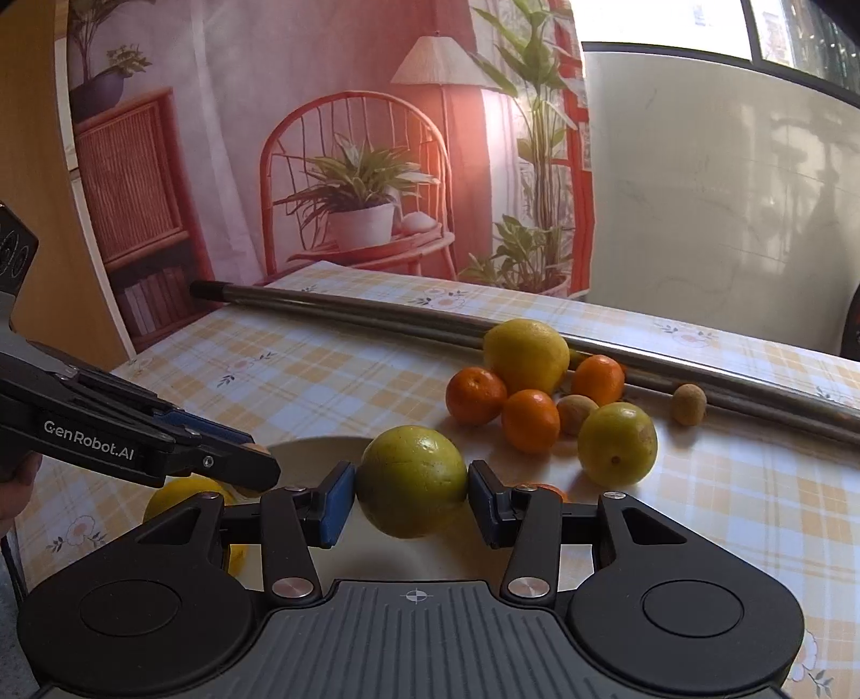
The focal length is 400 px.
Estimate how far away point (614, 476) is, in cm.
18.5
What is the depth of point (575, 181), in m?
0.95
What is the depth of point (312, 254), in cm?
75.9
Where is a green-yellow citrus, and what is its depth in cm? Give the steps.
Location: (411, 482)
Endpoints: (411, 425), (411, 538)
Size in the image = 538 − 425 = 113 px
True size ≈ 3.8 cm
Depth = focal length × true size ÷ size in the image = 400 × 3.8 ÷ 113 = 13.5 cm
